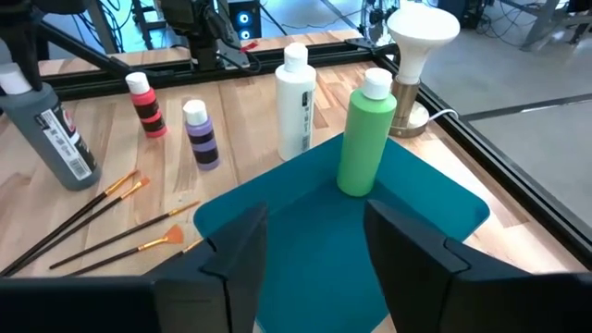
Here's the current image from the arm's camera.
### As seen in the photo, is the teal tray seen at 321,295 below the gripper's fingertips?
Yes.

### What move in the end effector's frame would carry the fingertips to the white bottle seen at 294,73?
Left: 1.1 cm, up: 3.0 cm, forward: 27.2 cm.

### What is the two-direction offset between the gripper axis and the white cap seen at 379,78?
Right: 7.3 cm, up: 3.0 cm.

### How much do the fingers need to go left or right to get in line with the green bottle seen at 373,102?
Right: 7.0 cm.

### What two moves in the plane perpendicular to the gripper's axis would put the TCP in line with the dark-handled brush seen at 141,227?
Left: 19.4 cm, down: 14.1 cm.

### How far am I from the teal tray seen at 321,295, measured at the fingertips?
23.1 cm.

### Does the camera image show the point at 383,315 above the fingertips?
No.

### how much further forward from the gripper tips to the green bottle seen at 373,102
21.6 cm.

